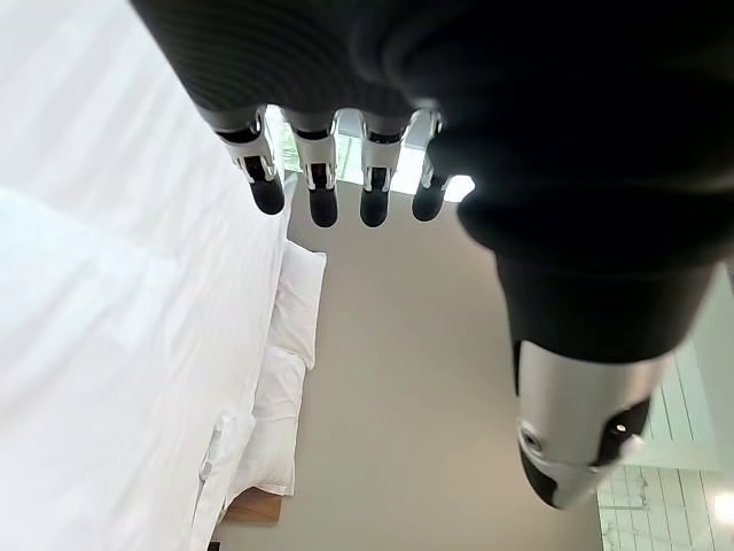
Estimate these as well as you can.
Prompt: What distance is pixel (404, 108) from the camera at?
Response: The camera is 10.2 centimetres from pixel (404, 108).

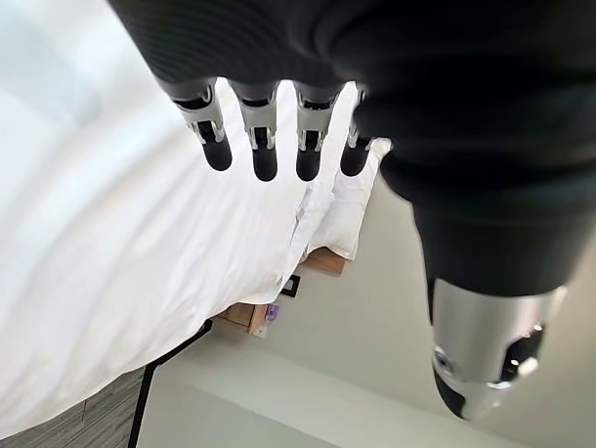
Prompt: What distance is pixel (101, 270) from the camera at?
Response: The camera is 29.6 centimetres from pixel (101, 270).

